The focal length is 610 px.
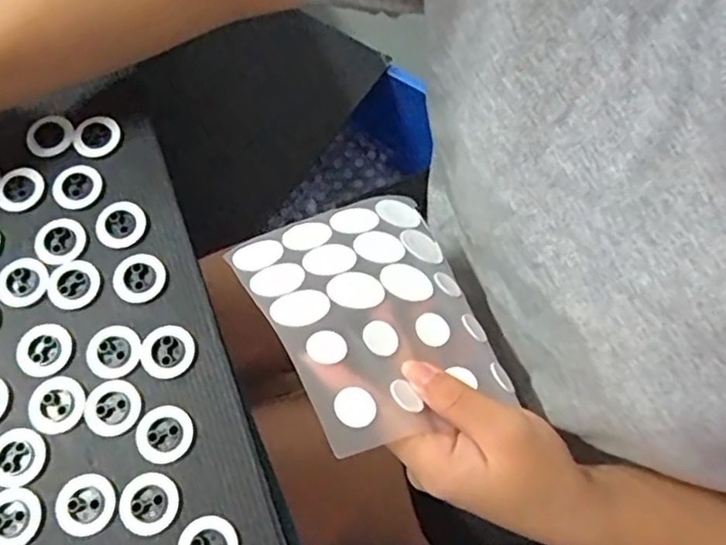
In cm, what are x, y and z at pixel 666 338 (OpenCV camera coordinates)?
(12.9, 2.8, 26.1)

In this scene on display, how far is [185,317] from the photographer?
0.34 m

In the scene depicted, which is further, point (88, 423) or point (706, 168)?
point (88, 423)

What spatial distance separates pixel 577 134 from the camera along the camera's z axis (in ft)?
0.91

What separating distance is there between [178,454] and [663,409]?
23.1 cm

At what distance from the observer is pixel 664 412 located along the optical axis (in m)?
0.26

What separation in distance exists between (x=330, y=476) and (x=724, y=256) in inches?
15.29

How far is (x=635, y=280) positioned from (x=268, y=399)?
1.205 ft

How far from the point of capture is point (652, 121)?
0.25 meters

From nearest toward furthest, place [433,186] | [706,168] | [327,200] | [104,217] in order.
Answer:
[706,168]
[104,217]
[433,186]
[327,200]

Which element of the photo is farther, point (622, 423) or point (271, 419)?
point (271, 419)

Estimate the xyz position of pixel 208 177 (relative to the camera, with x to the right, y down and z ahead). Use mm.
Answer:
(-244, -150, 970)

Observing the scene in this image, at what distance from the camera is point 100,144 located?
14.85 inches

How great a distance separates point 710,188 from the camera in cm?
24.6

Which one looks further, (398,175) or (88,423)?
(398,175)

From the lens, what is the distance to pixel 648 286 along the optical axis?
0.864ft

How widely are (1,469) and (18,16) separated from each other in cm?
23.7

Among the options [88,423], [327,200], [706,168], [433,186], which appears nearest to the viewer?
[706,168]

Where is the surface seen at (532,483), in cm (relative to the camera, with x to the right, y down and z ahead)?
(7.4, 9.2, 26.6)

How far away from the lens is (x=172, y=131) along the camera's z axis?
912 millimetres

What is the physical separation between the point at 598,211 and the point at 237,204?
31.52 inches

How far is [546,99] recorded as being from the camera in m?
0.28

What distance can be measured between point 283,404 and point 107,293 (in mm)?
247
